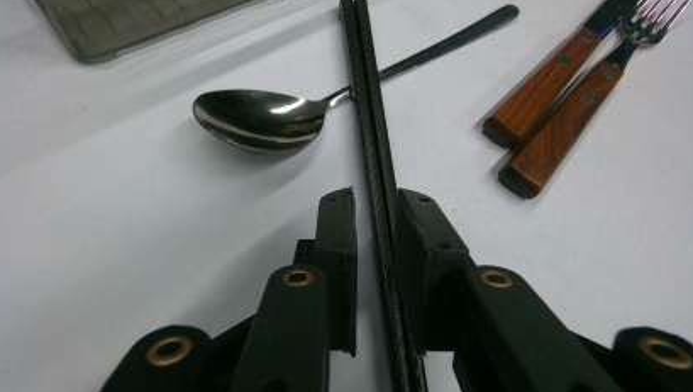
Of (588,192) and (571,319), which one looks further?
(588,192)

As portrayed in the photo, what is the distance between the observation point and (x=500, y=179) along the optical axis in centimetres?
14.5

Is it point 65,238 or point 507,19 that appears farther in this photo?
point 507,19

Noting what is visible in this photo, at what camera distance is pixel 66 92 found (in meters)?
0.139

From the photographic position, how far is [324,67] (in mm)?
165

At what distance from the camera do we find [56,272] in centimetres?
10.7

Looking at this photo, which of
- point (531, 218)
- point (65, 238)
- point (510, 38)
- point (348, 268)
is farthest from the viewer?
point (510, 38)

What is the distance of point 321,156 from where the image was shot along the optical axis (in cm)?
14.0

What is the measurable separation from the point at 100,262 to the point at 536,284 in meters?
0.142

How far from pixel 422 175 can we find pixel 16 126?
14.9cm

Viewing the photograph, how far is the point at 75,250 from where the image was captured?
0.111 meters

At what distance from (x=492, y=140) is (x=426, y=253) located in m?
0.101

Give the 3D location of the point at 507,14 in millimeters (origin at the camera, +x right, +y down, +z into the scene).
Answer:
(88, -100, 202)

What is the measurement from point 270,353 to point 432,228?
4.5cm

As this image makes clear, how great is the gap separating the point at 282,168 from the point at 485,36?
0.133 meters

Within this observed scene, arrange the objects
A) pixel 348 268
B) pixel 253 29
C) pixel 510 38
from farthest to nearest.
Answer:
pixel 510 38 → pixel 253 29 → pixel 348 268

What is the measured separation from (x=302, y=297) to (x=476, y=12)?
0.649ft

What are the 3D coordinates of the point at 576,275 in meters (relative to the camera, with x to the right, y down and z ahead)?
(0.082, 0.028, 0.131)

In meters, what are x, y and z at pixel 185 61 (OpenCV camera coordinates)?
(-0.068, -0.057, 0.155)

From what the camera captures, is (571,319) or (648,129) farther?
(648,129)

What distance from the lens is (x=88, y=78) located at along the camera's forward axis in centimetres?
14.3

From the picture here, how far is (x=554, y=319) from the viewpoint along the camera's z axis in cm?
5.9

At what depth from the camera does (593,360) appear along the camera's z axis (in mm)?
51
